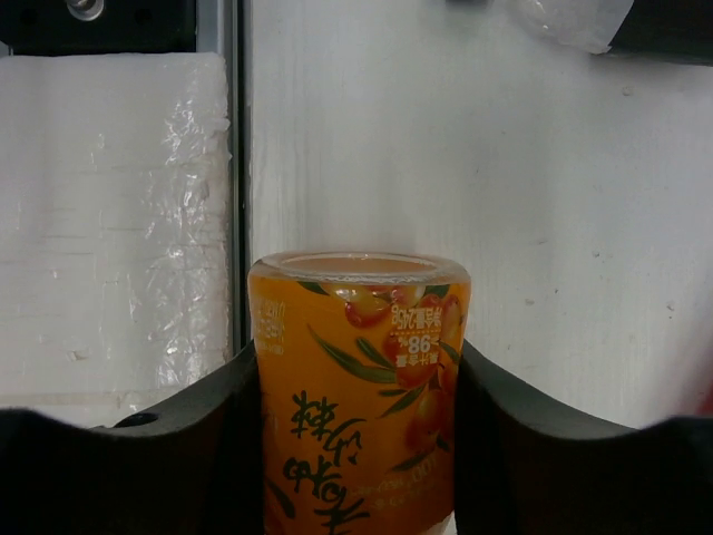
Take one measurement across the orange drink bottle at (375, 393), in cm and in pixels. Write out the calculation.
True size ≈ 4.3 cm
Edge pixels: (262, 393), (455, 393)
Size in pixels = 455 - 262 = 193 px
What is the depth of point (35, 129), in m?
0.16
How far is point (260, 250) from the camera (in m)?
0.17
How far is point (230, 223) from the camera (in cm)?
16.5
